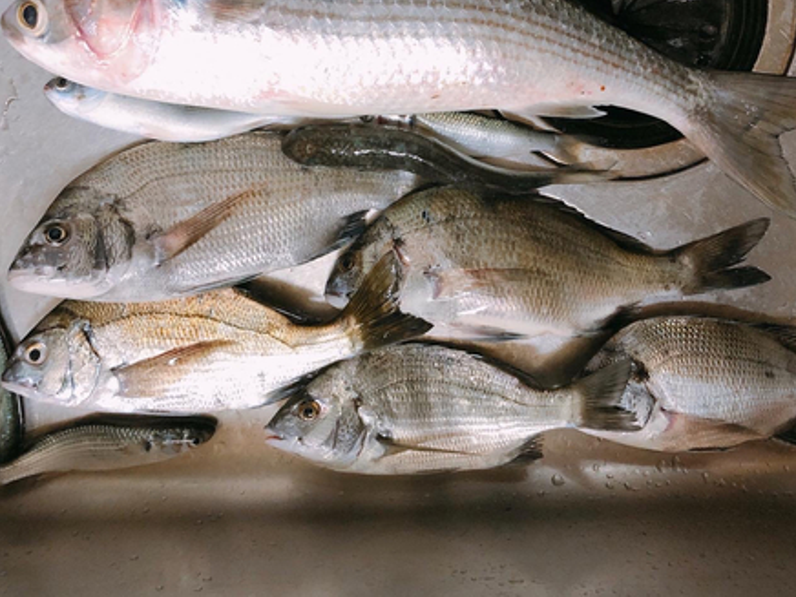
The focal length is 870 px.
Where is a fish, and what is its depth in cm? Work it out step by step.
Position in the image: (530, 263)
Endpoints: (340, 256), (767, 274)
Apparent size = sqrt((767 - 340)**2 + (274 - 256)**2) = 427 px
True size ~ 20.5 cm
Distance = focal length * true size / apparent size = 870 * 20.5 / 427 = 41.8 cm
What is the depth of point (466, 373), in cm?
42.7
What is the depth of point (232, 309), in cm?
42.2
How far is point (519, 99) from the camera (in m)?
0.378
